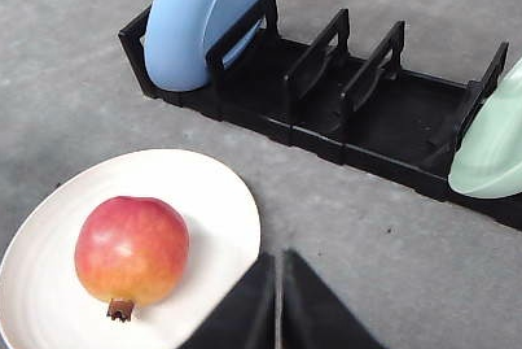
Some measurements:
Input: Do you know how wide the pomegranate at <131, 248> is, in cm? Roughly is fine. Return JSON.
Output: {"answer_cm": 8}
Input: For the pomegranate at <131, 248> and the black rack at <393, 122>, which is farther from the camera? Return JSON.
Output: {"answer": "black rack"}
